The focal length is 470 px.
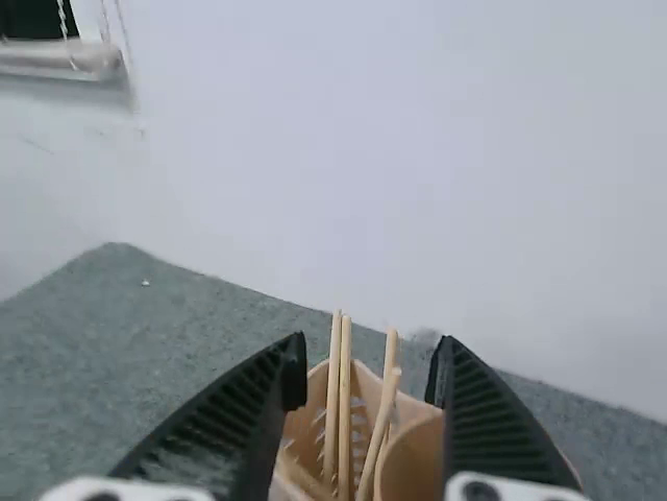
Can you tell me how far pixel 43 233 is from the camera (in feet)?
2.455

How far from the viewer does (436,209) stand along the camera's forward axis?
0.410m

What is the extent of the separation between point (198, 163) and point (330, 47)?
0.216 m

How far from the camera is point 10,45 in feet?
1.740

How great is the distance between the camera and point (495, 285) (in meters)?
0.425

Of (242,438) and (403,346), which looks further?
(403,346)

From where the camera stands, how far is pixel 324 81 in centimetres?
39.6

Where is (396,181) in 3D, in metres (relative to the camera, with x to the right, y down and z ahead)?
(0.046, -0.062, 0.413)

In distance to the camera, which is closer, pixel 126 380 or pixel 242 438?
pixel 242 438

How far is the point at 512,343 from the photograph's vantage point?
0.454m

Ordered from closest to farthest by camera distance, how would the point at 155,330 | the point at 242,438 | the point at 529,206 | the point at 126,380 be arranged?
the point at 242,438 → the point at 529,206 → the point at 126,380 → the point at 155,330

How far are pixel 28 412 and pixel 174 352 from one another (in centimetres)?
13.1

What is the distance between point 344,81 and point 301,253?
19.9cm

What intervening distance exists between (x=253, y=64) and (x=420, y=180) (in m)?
0.181

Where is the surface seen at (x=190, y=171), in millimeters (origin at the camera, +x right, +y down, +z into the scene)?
(-174, -90, 531)

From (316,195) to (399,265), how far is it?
10.8 cm

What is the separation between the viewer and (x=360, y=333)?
0.487 meters

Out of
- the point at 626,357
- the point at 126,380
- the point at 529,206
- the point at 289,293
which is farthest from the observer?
the point at 289,293

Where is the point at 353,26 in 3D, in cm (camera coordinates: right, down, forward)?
(0.7, -17.1, 36.0)

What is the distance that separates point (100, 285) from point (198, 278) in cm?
11.6

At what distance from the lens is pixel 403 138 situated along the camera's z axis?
38.8 centimetres

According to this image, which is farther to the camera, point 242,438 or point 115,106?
point 115,106

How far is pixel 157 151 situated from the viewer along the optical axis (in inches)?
21.15
